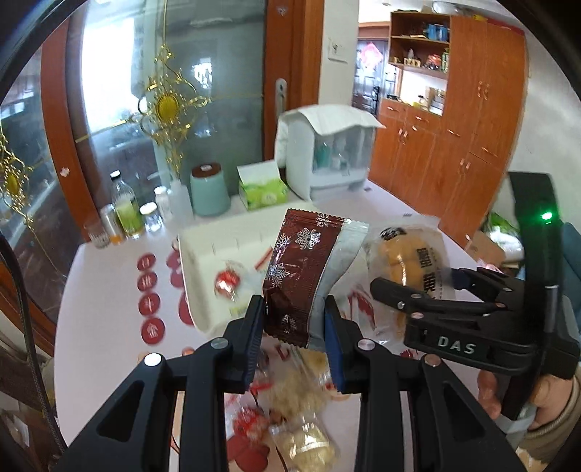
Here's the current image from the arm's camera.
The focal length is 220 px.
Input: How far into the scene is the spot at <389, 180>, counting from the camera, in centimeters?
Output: Around 211.5 cm.
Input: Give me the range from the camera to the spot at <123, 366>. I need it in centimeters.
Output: Close to 28.0 cm.
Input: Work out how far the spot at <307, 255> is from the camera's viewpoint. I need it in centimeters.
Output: Depth: 11.3 cm.
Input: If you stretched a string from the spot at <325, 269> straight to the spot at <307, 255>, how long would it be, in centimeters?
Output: Around 1.2 cm.
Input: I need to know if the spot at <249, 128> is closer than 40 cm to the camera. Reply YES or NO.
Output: NO
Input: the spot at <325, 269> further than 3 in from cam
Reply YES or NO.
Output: YES
